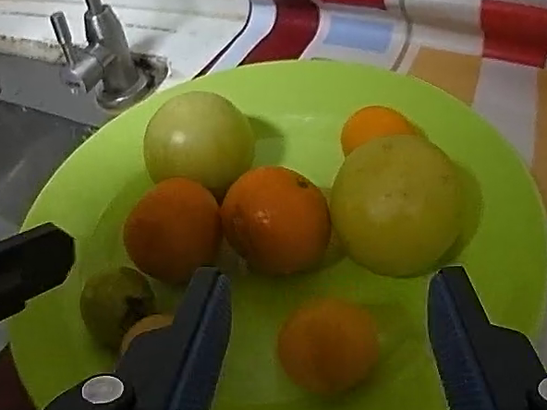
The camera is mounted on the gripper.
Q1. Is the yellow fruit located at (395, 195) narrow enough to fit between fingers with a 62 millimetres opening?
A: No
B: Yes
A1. B

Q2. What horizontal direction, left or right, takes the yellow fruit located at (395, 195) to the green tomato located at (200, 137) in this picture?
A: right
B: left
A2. B

